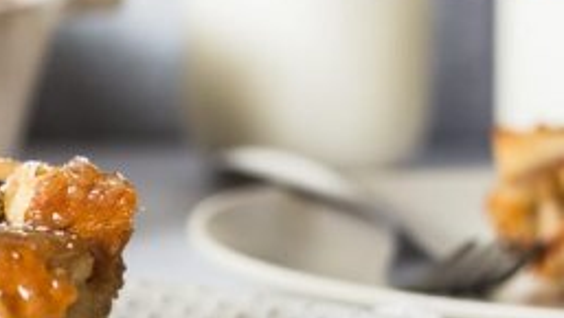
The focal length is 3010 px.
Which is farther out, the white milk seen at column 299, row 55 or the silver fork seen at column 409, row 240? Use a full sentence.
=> Between the white milk seen at column 299, row 55 and the silver fork seen at column 409, row 240, the object deeper in the scene is the white milk.
